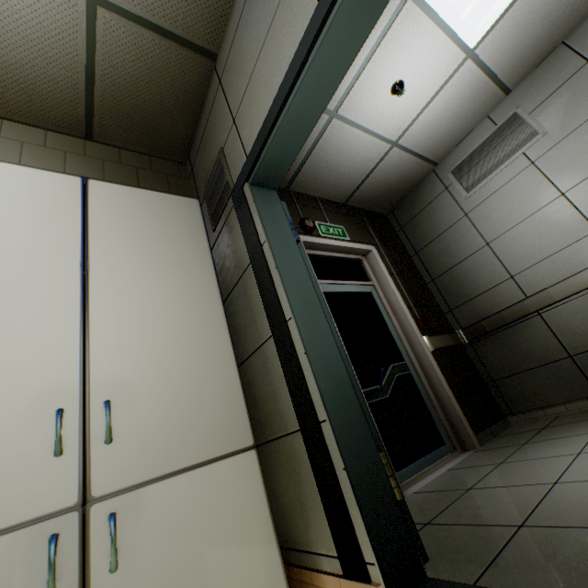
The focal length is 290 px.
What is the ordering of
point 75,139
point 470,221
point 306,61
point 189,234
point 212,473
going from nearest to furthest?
point 212,473 < point 306,61 < point 189,234 < point 75,139 < point 470,221

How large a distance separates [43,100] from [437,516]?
379 centimetres

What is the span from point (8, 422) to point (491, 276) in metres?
4.28

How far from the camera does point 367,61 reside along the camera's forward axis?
8.62 feet

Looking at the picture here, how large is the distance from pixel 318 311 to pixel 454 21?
2936 millimetres

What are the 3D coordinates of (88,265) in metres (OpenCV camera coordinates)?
(-0.91, -0.12, 1.31)

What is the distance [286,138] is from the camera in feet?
5.39

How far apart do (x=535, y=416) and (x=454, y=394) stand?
931mm

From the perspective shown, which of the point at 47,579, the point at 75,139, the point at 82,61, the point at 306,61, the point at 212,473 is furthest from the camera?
the point at 75,139

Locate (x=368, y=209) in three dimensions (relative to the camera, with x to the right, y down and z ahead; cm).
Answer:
(115, -130, 450)

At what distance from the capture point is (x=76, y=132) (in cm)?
240

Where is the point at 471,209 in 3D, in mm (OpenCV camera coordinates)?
(2275, -1076, 3762)

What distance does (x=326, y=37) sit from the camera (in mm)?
1278

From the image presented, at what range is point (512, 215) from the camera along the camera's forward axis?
3.41 meters

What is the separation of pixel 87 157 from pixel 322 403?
2.65 meters

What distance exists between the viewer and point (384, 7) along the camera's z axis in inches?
49.2

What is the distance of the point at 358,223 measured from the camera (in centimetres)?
418

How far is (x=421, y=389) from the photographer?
10.5 feet

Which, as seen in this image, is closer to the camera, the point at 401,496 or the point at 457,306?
the point at 401,496

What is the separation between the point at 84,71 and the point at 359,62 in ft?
7.17

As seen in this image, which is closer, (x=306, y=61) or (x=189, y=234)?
(x=306, y=61)

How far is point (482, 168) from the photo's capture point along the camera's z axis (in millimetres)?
3643

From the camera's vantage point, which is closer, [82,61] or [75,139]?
[82,61]
